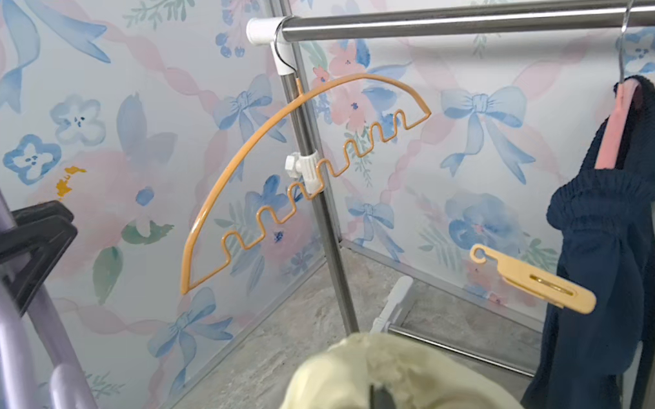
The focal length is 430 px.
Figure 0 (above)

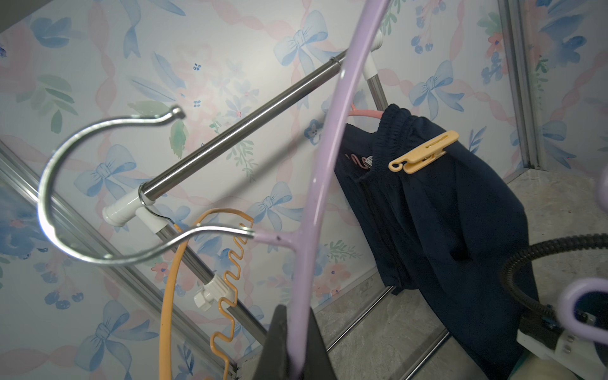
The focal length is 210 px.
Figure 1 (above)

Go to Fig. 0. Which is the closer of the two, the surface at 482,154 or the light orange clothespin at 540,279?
light orange clothespin at 540,279

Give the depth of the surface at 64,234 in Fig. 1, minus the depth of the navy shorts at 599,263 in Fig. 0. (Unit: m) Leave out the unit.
0.223

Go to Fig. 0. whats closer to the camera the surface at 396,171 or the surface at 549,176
surface at 549,176

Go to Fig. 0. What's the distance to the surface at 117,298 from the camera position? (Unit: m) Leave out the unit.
0.763

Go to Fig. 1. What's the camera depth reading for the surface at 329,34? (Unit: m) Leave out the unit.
0.521

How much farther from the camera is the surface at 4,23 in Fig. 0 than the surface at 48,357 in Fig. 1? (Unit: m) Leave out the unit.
0.196

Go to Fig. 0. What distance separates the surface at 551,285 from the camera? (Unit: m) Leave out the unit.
0.265

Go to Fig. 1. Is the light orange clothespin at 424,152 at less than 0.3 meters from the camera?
Yes

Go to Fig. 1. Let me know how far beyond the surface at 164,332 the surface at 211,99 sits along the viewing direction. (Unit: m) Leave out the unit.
0.313

